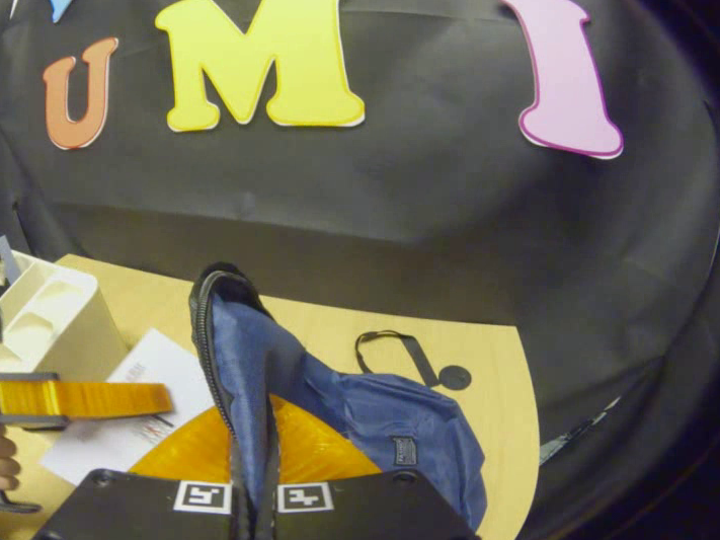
the table near (487, 367) distance from viewpoint (inches): 20.6
spatial distance the table near (487, 367) to the cream bookshelf near (58, 316) (inches): 25.4
the cream bookshelf near (58, 316) z distance from camera (inches): 10.7
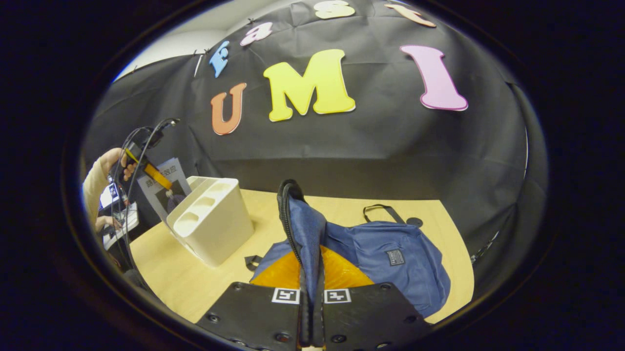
the bookshelf near (215, 224) distance from viewpoint (inches): 13.1
spatial distance the spot at pixel (205, 246) to the bookshelf near (215, 224) (inches): 2.8
the spot at pixel (420, 181) z distance from camera (inches): 18.9
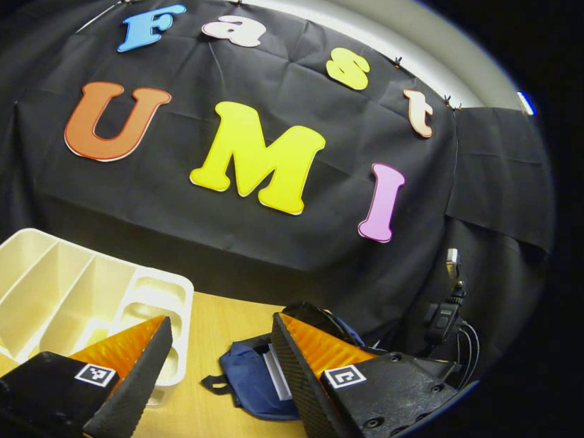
the spot at pixel (189, 264) distance from viewpoint (inches): 23.0
spatial distance the spot at pixel (117, 364) to the spot at pixel (199, 392) (inches): 12.9
the spot at pixel (140, 254) z distance from camera (inches): 20.5
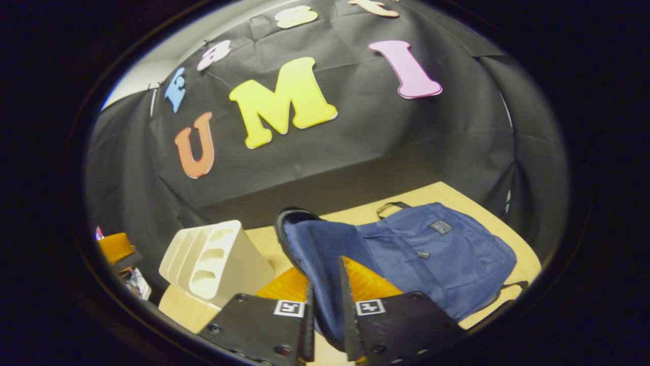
the spot at pixel (203, 198) distance from viewpoint (inches): 26.0
spatial distance the spot at pixel (426, 137) to the spot at pixel (375, 130) (inches): 7.7
the spot at pixel (375, 130) z distance from camera (inches): 18.9
